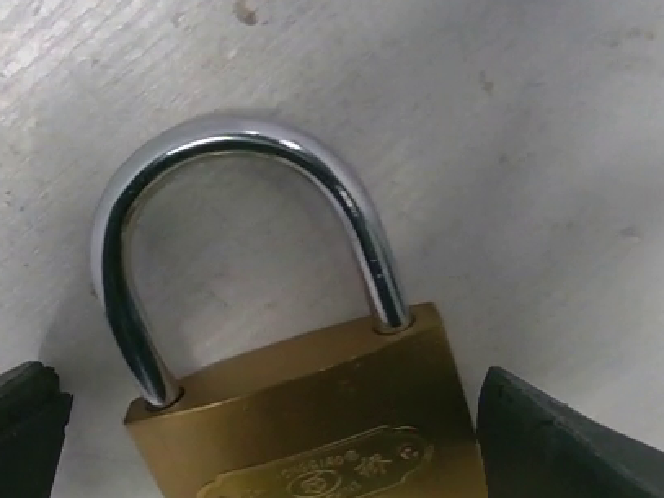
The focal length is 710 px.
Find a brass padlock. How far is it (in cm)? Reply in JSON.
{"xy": [320, 469], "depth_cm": 14.4}
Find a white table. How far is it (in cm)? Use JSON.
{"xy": [610, 93], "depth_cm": 13.1}
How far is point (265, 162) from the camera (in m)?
0.133
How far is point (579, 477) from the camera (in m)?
0.095
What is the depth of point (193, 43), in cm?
12.5
